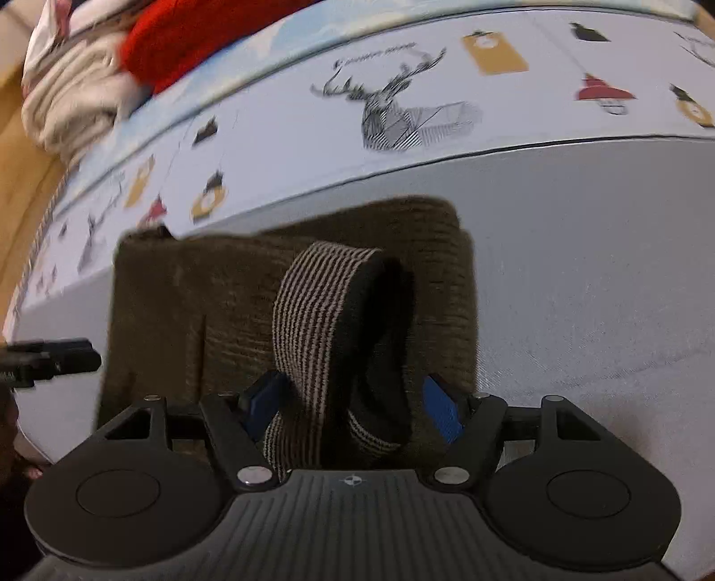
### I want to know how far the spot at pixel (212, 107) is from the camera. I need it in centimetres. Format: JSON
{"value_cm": 50.4}

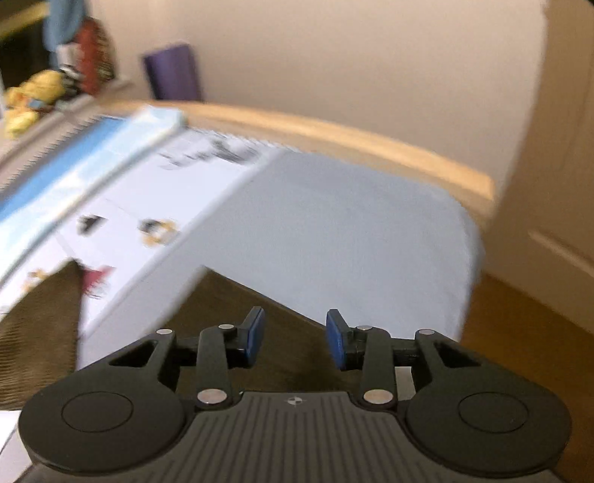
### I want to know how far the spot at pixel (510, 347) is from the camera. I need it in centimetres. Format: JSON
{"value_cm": 65.0}

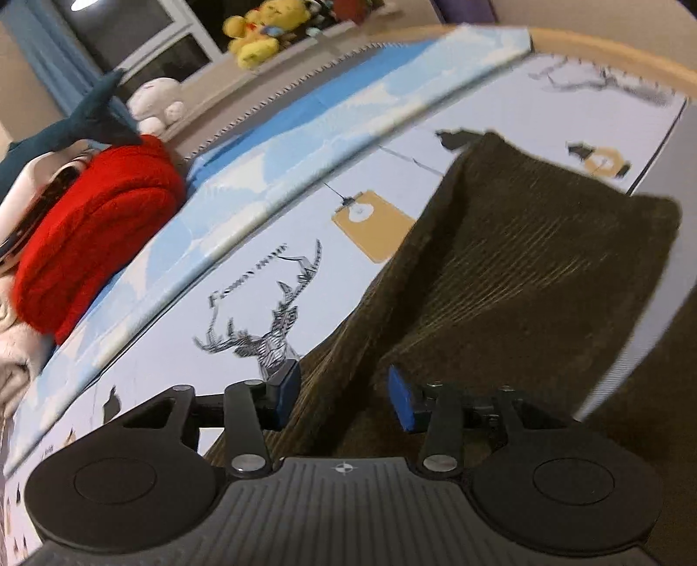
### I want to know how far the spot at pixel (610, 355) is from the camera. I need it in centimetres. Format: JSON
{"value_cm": 15.3}

